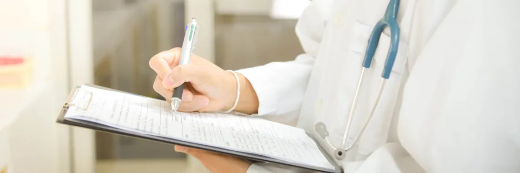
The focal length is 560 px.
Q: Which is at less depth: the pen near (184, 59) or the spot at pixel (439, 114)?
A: Closer: the spot at pixel (439, 114)
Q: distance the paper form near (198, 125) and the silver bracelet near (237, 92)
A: Around 0.123 meters.
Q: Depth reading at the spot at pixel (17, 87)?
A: I'd estimate 0.735 meters.
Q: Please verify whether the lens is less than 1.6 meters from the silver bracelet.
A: yes
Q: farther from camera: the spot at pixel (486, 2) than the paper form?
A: no
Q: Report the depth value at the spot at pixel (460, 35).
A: It's roughly 0.473 meters from the lens.
